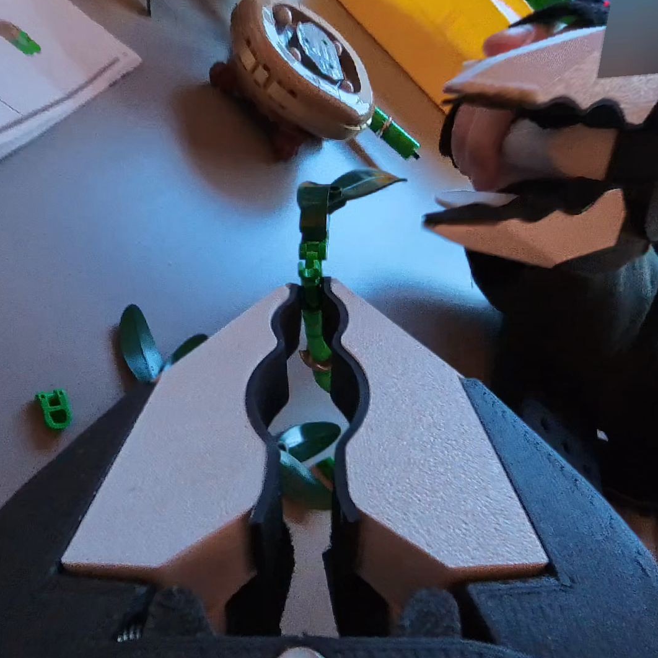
What depth would a depth sensor at the camera report for the tan lego pot seen at (300, 71)?
[1] 584 mm
[2] 1248 mm
[3] 274 mm
[4] 128 mm
Answer: 3
Which of the thin green lego stem seen at (311, 251) and pixel (49, 102) is at the front, depth-wise?
[1] the thin green lego stem seen at (311, 251)
[2] pixel (49, 102)
Answer: 1
Say the depth of the dark green leaf seen at (354, 182).
[1] 168 mm
[2] 120 mm
Answer: 1
Camera-to-pixel (623, 532) range?
[1] 32 mm
[2] 47 mm
[3] 101 mm
[4] 69 mm
Answer: 4
Report the point-to-point distance between the dark green leaf seen at (354, 182) and the thin green lego stem seen at (311, 251).
[1] 17 mm
[2] 8 mm
[3] 37 mm
Answer: 3
